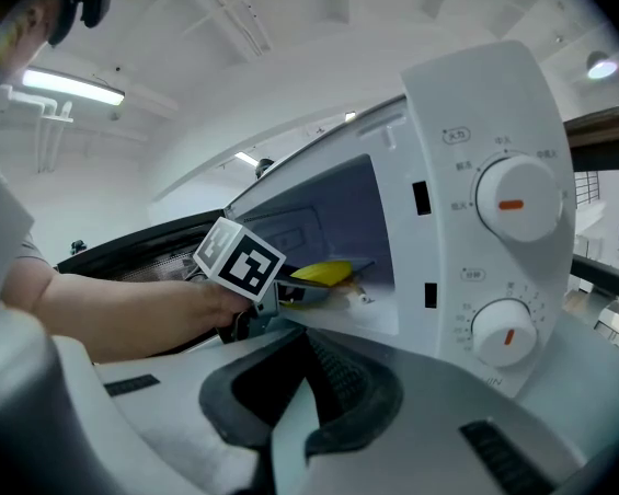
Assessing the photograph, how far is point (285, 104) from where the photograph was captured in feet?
5.127

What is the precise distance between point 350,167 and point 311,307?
0.214m

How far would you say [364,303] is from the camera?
9.34 inches

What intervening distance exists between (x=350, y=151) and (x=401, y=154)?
4.2 cm

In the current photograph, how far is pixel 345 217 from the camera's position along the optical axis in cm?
43.9

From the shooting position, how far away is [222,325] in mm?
194

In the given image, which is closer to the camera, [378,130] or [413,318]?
[378,130]

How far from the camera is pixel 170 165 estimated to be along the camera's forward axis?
197.5 cm

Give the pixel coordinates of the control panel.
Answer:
[484, 210]

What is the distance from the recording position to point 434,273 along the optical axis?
4.20 inches

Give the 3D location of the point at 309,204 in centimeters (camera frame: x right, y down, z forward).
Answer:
(0.0, -12.3, 46.2)

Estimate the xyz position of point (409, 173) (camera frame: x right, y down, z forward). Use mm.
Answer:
(69, -51, 98)

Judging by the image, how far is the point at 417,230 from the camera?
0.353 ft

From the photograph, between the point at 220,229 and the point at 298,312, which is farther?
the point at 298,312

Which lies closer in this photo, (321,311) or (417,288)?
(417,288)

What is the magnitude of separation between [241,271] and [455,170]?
0.193 meters

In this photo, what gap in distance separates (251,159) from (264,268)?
457.2cm

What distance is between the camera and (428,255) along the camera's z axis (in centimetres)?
10.6
